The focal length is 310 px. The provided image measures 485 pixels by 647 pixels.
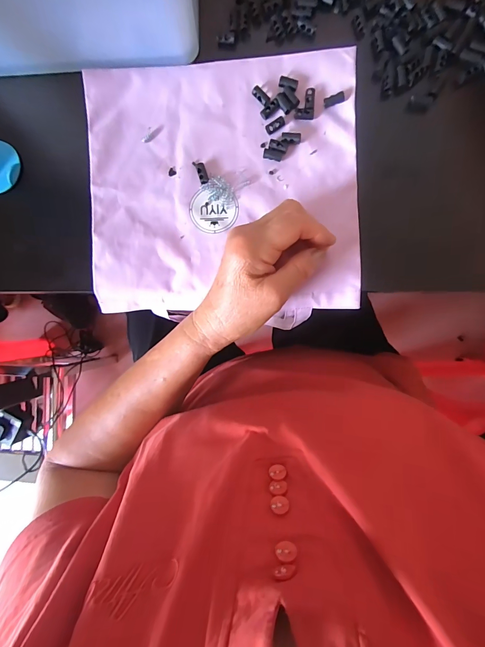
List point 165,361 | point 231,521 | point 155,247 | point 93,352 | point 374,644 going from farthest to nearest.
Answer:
point 93,352 → point 155,247 → point 165,361 → point 231,521 → point 374,644

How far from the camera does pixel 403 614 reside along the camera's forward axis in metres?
0.14

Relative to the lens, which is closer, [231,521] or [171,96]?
[231,521]

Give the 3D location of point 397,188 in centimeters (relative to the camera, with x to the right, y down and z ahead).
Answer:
(19.2, -16.7, 38.7)

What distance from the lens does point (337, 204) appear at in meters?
0.30

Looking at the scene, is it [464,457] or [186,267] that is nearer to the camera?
[464,457]

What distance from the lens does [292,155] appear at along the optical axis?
30.4cm

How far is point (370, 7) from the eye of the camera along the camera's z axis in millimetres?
292

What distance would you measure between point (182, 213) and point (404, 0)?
287 millimetres

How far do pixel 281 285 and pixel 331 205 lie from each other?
0.373 ft

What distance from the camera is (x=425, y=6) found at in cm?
28.9

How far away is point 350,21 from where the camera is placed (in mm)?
300

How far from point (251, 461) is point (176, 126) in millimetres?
318

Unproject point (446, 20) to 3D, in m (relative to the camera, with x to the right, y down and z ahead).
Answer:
(0.187, -0.277, 0.287)

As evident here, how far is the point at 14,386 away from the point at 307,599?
832 mm

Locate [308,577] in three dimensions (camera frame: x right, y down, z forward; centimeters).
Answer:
(3.4, 12.9, 15.9)

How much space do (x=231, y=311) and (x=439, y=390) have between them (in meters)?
1.05

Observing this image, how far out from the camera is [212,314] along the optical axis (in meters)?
0.26

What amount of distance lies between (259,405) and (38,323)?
3.832 feet

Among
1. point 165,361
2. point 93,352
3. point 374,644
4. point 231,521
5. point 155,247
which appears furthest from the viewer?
point 93,352

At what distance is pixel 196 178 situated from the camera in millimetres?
311

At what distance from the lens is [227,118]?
0.31m

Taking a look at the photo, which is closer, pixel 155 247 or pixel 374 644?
pixel 374 644
